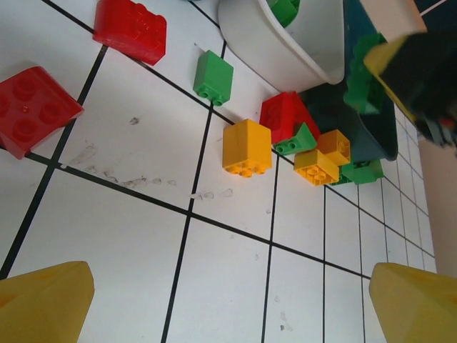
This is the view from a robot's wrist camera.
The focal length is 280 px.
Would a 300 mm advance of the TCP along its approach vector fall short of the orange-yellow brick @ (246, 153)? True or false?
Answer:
false
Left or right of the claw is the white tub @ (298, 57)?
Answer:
For the white tub @ (298, 57), it's right.
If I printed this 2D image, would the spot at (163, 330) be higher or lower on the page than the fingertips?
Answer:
In the 2D image, the spot at (163, 330) appears lower than the fingertips.
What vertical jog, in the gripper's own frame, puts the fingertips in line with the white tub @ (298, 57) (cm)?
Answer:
The up/down move of the end effector in its own frame that lines it up with the white tub @ (298, 57) is 5.1 cm up.
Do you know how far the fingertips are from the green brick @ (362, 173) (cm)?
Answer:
38.9 cm away.
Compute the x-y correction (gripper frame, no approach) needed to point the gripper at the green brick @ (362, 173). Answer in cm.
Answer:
Move the gripper 20.1 cm right and 11.6 cm down.
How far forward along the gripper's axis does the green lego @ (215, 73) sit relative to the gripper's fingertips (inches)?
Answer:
Estimated 7.8 in.
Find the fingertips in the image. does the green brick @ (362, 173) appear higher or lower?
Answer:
The green brick @ (362, 173) is higher in the image.
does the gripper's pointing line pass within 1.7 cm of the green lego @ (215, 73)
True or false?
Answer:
false
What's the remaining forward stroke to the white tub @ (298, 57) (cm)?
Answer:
22.9 cm ahead.
